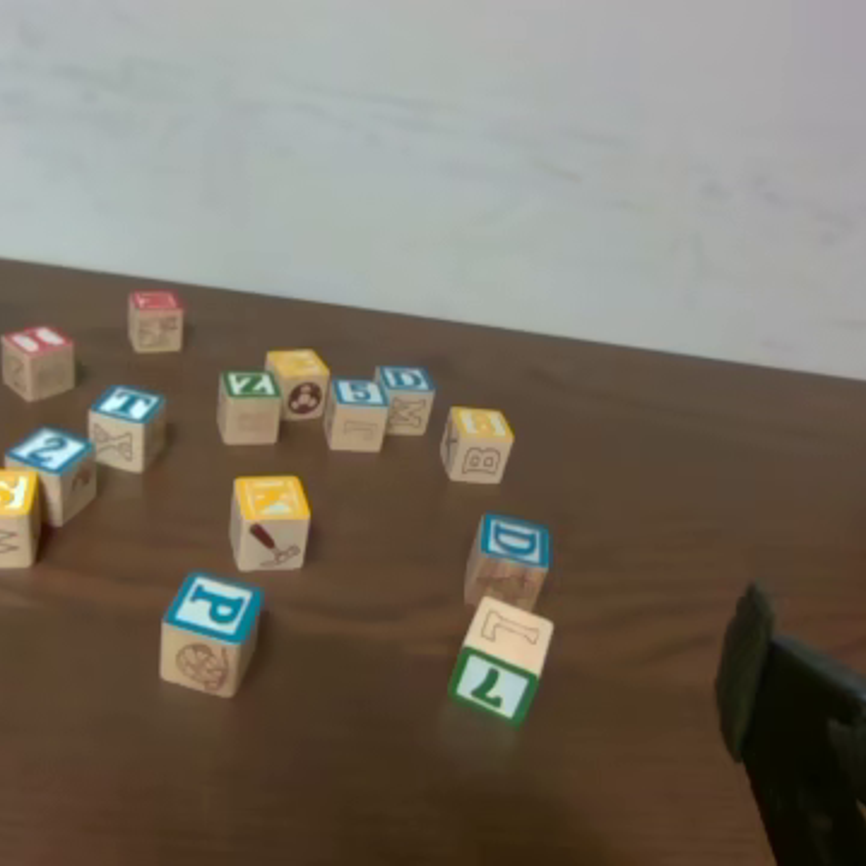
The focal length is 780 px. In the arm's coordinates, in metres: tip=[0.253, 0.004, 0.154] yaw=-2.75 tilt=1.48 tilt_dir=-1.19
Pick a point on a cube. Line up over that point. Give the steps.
Cube: at (217, 604)
Going straight down, the gripper lands: below the picture
Error right in the picture ≈ -0.025 m
Error up in the picture ≈ 0.153 m
Picture right, in the arm's axes = (cos(yaw), sin(yaw)) = (cos(-2.75), sin(-2.75)) = (-0.924, -0.382)
Picture up, in the arm's axes = (-sin(yaw), cos(yaw)) = (0.382, -0.924)
Move = error right * picture right + error up * picture up = -0.025 * (-0.924, -0.382) + 0.153 * (0.382, -0.924) = (0.082, -0.132) m
New position = tip + move = (0.253, 0.004) + (0.082, -0.132) = (0.335, -0.128) m
Length of the move = sqrt(0.082^2 + (-0.132)^2) = 0.155 m
Lined up before the move (within 0.02 m)? 0.155 >= 0.02, so no
